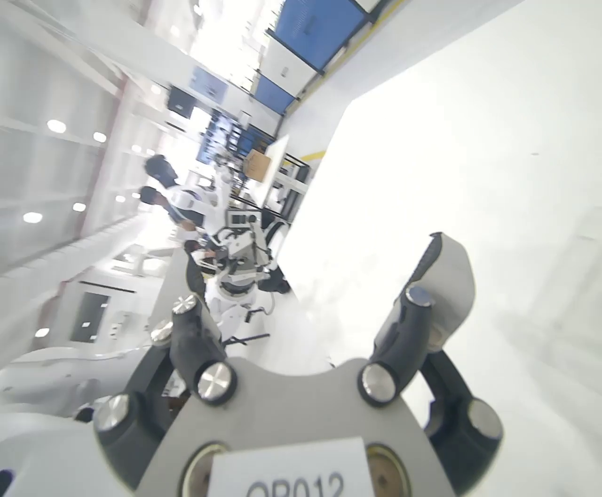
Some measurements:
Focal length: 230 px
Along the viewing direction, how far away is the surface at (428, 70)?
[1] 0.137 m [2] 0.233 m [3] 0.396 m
3

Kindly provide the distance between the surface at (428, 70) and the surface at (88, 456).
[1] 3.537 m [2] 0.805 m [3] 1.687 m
2

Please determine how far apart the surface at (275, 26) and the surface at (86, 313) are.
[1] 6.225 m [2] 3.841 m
1

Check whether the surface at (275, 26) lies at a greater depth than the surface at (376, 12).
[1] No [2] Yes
2

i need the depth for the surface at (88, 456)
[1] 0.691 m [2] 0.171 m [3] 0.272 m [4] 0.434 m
3

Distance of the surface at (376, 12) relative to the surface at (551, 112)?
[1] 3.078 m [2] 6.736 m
1

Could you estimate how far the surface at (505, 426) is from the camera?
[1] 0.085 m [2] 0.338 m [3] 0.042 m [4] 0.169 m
4

